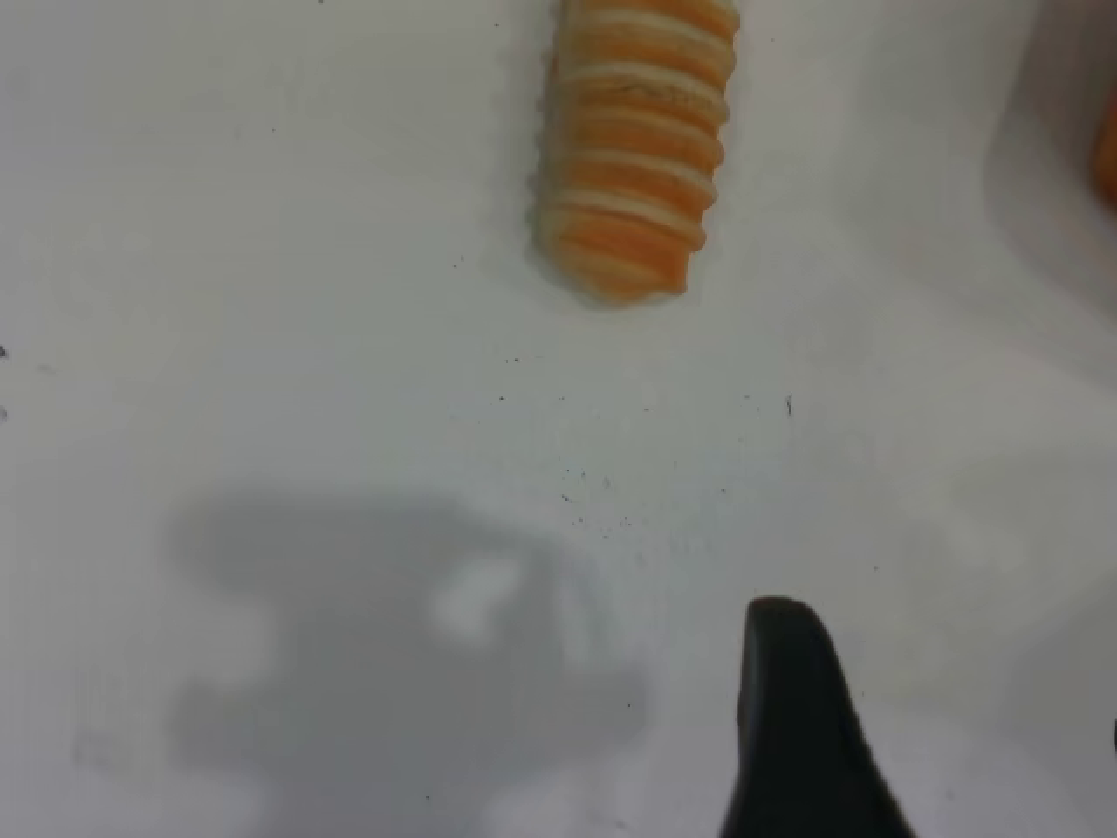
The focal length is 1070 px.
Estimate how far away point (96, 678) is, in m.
0.345
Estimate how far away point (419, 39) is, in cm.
38.6
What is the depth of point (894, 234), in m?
0.411
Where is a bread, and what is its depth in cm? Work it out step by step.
Pixel: (641, 70)
Endpoints: (546, 139), (721, 156)
Span in the image = √((721 − 546)² + (156 − 139)²) = 176 px
True span ≈ 6.1 cm
Distance from the camera = focal length × true span / span in the image = 1070 × 6.1 / 176 = 37.1 cm
